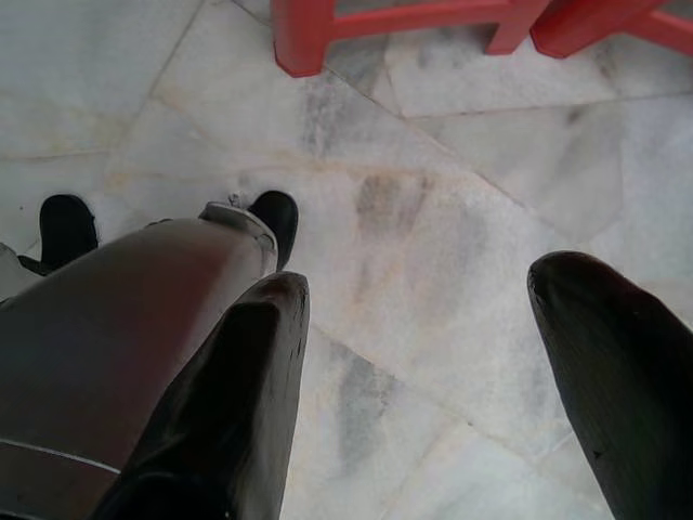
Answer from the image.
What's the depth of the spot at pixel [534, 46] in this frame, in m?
Around 0.620 metres
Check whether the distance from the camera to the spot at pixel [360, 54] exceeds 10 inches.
Yes
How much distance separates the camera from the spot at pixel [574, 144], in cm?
Around 64.7 centimetres
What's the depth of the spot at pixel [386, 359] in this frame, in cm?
Around 67.9 centimetres
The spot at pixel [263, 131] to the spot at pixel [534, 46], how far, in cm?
Around 40.3 centimetres
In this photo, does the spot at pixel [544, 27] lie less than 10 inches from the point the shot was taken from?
No
